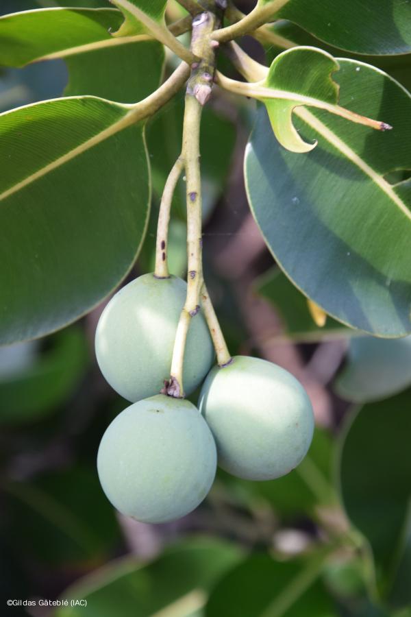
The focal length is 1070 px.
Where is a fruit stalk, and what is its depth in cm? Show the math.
Pixel: (194, 181)
Edges: (177, 397), (205, 11)
Size in the image = sqrt((205 - 177)^2 + (397 - 11)^2) = 387 px
Actual size ≈ 11.5 cm
Depth = focal length * actual size / size in the image = 1070 * 11.5 / 387 = 31.8 cm
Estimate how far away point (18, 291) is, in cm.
37.0
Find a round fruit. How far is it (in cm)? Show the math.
Pixel: (148, 339)
Edges: (146, 397), (151, 274)
Size in the image = sqrt((151 - 146)^2 + (397 - 274)^2) = 123 px
Actual size ≈ 3.7 cm
Depth = focal length * actual size / size in the image = 1070 * 3.7 / 123 = 32.2 cm
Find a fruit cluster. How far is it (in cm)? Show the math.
Pixel: (177, 430)
Edges: (107, 304), (249, 479)
Size in the image = sqrt((249 - 107)^2 + (479 - 304)^2) = 225 px
Actual size ≈ 6.6 cm
Depth = focal length * actual size / size in the image = 1070 * 6.6 / 225 = 31.4 cm
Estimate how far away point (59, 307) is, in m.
0.374
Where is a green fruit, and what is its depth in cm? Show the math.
Pixel: (157, 460)
Edges: (137, 519), (178, 400)
Size in the image = sqrt((178 - 137)^2 + (519 - 400)^2) = 126 px
Actual size ≈ 3.6 cm
Depth = focal length * actual size / size in the image = 1070 * 3.6 / 126 = 30.6 cm
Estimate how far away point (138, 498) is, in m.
0.303
